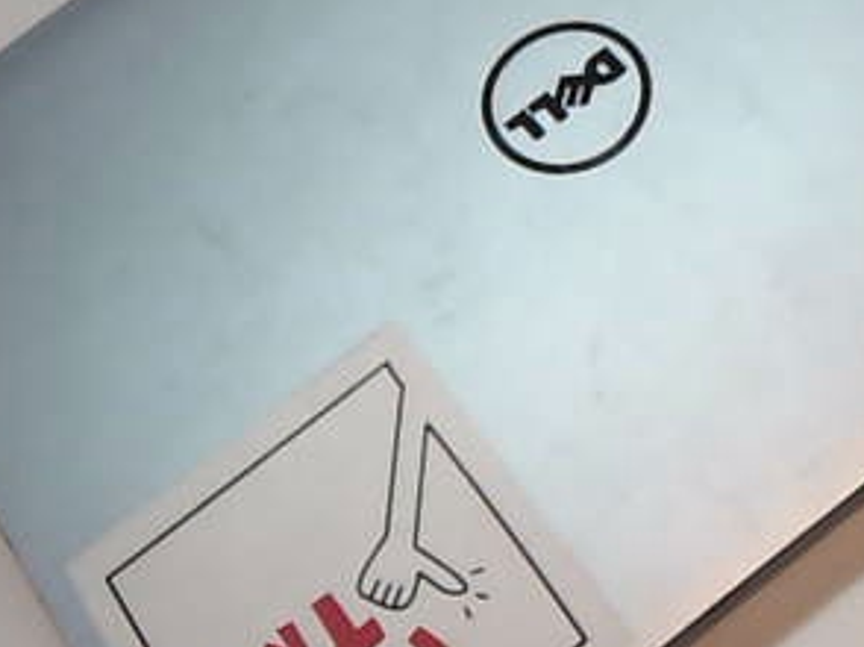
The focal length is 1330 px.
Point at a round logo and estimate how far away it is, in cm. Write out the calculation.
Position in the image: (568, 92)
Endpoints: (483, 97), (650, 97)
Apparent span = 650 - 483 = 167 px
Real span ~ 4.0 cm
Distance from the camera = focal length * real span / apparent span = 1330 * 4.0 / 167 = 31.9 cm
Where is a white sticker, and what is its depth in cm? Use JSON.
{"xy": [345, 622], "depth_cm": 27.8}
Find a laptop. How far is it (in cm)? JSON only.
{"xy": [462, 248], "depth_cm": 30.2}
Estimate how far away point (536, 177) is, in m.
0.305
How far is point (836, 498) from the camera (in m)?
0.268
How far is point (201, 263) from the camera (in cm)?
31.3
